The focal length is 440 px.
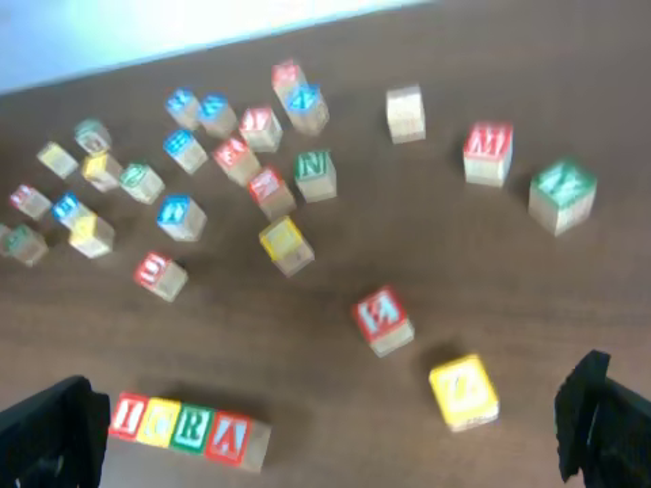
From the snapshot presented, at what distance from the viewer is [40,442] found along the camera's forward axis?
0.07 metres

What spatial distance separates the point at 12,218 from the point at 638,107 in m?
0.72

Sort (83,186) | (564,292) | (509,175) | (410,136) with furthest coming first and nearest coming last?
(83,186)
(410,136)
(509,175)
(564,292)

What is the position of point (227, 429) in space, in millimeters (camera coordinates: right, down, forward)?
(-67, 126, 297)

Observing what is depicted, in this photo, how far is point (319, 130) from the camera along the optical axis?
0.47 metres

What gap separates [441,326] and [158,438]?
21.8 centimetres

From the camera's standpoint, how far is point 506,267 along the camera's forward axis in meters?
0.32

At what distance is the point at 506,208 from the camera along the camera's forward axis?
350 mm

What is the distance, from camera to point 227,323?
380 millimetres

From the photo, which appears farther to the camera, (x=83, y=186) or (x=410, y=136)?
(x=83, y=186)

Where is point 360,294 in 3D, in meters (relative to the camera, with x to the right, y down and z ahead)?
(0.027, 0.040, 0.352)

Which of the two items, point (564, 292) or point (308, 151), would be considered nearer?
point (564, 292)

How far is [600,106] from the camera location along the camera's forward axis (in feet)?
1.22

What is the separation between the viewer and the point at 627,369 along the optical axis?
0.27 m

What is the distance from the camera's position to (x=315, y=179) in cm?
39.7

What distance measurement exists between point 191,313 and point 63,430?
1.085 feet

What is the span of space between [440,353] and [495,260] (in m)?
0.08

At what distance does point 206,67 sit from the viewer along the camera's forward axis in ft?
2.05

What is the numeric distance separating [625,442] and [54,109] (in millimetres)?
866

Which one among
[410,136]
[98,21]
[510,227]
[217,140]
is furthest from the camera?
[98,21]

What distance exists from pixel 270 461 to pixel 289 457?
1.5 cm

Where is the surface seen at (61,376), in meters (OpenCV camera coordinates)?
(-0.253, 0.127, 0.410)

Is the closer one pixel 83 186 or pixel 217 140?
pixel 217 140
